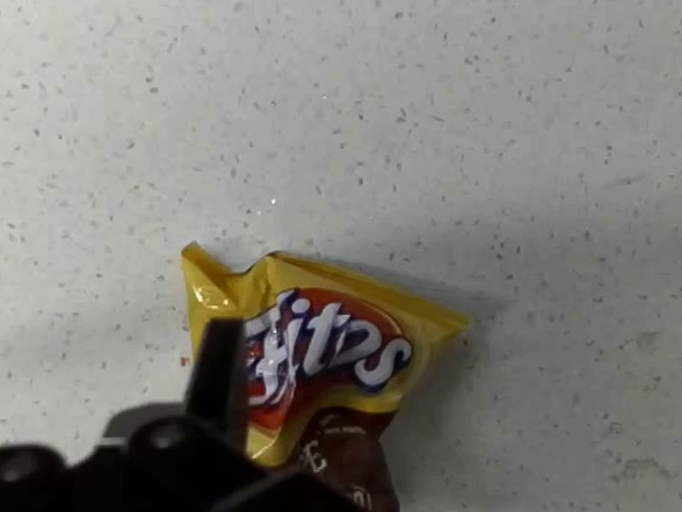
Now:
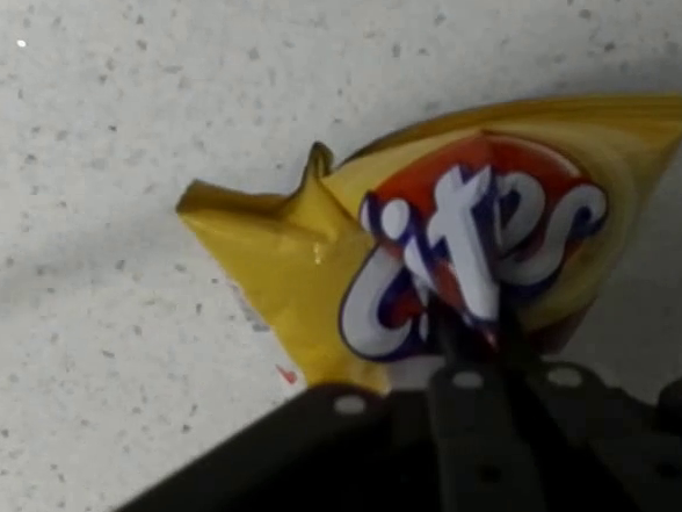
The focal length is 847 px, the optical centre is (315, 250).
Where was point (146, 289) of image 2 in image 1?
hidden
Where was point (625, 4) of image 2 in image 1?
[522, 254]
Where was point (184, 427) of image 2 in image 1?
hidden
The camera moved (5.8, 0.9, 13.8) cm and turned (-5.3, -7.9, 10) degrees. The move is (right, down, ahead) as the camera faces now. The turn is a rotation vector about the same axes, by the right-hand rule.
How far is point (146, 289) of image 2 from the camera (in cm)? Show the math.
Same point in image 1: hidden, so can't triangulate
Depth by eye ~ 22.7 cm
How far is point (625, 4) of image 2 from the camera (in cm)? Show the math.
Same point in image 1: (522, 254)
Lens distortion: small
Without the rotation = (522, 254) rotated by (5.3, 7.9, -10) degrees = (642, 126)
Parallax in y = 126 - 4 = 122 px
Pixels from centre = 126 - 250 = -124 px
Depth = (focal length * move down - pixels from centre * move ahead) / parallax = (847 * 0.9 - (-124) * 13.8) / 122 = (762.3 - (-1711.2)) / 122 = 2473.5 / 122 = 20.3 cm
